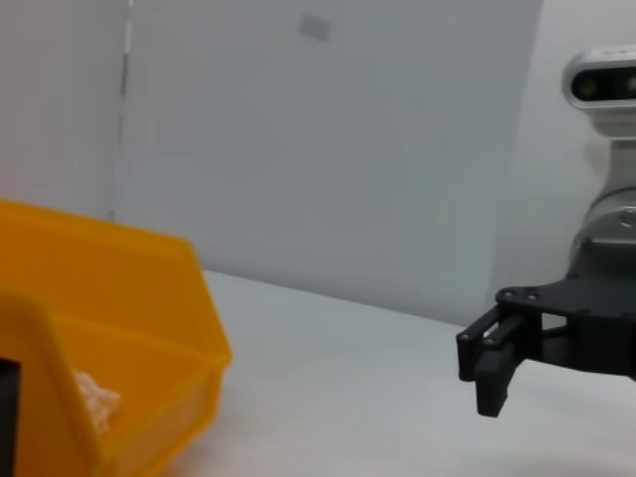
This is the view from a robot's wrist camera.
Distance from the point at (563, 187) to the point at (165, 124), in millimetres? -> 1984 mm.
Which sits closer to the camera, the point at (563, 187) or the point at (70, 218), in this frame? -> The point at (70, 218).
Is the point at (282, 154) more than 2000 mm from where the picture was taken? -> No.
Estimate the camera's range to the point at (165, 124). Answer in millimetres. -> 852 mm.
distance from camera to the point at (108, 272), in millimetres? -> 470 mm.
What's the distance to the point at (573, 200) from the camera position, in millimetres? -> 2610 mm.
